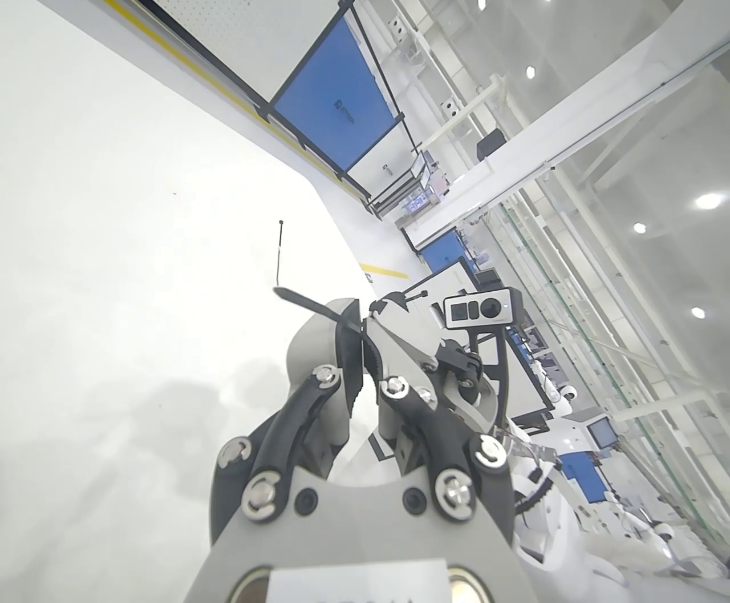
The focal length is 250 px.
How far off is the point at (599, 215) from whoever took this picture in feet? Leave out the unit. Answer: 10.7
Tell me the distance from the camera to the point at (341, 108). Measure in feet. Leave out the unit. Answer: 6.3
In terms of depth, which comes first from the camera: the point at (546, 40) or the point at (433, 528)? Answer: point at (433, 528)
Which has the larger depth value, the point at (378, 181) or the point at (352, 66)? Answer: point at (378, 181)
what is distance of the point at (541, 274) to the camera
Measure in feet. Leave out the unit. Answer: 12.5
